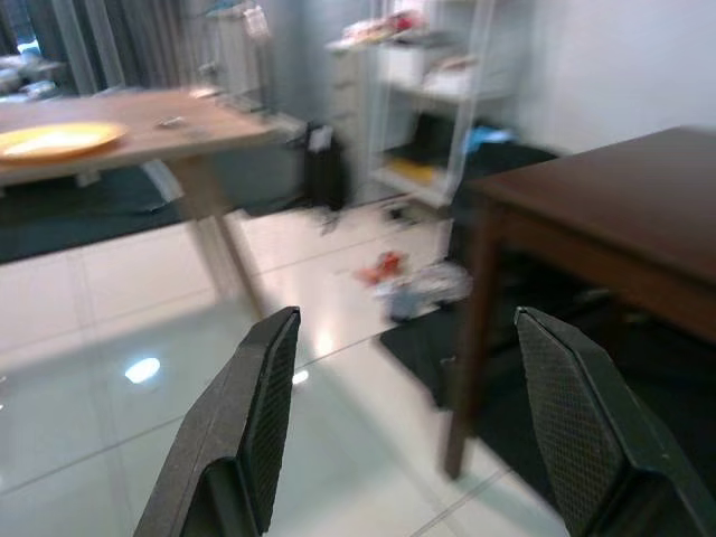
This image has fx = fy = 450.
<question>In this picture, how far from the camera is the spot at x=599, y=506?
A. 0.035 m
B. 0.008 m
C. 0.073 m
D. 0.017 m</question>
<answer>C</answer>
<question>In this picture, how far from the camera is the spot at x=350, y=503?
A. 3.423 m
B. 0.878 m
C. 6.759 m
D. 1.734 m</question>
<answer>B</answer>
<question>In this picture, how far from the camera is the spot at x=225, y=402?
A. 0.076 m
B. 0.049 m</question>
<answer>A</answer>
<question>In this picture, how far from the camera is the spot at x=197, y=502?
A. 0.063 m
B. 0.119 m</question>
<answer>A</answer>
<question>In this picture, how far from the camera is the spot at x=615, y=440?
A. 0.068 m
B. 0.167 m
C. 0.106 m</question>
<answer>A</answer>
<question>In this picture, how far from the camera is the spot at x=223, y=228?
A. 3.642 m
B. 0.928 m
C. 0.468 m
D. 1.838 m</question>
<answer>B</answer>
